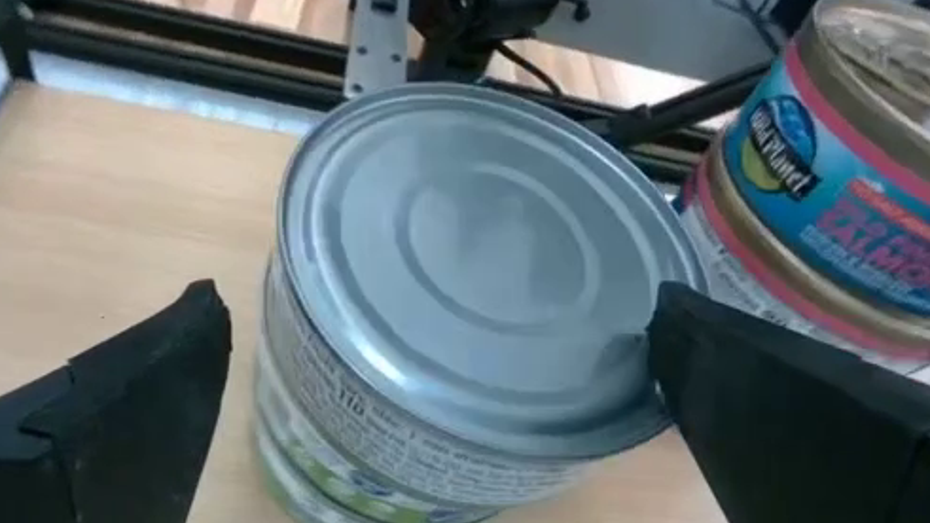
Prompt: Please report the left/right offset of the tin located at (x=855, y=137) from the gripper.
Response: Something like 0.097 metres to the right.

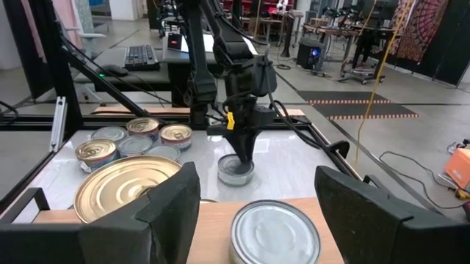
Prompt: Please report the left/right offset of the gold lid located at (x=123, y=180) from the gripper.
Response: Something like 0.109 metres to the left.

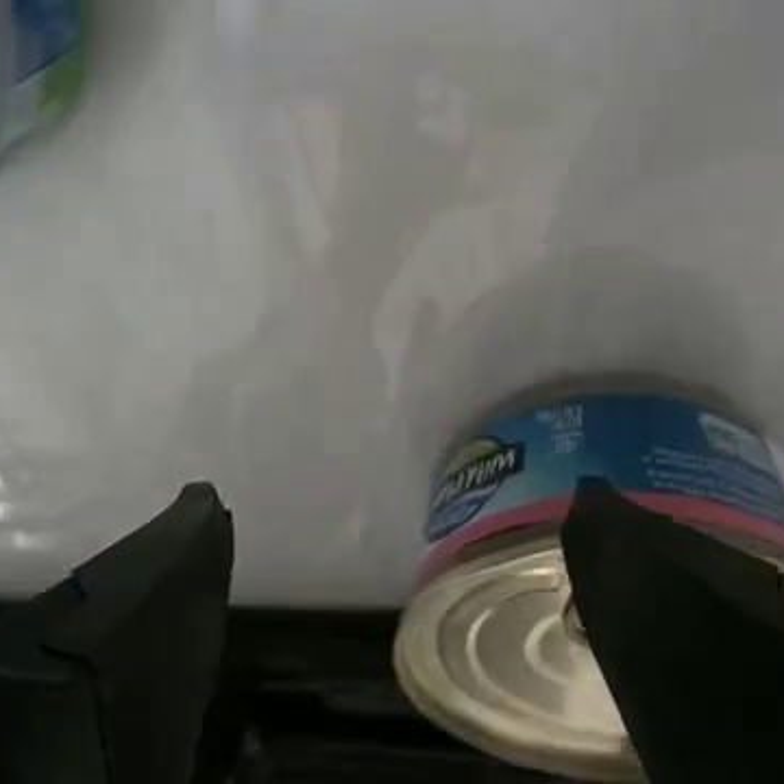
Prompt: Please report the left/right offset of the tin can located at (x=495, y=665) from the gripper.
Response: Something like 0.028 metres to the right.

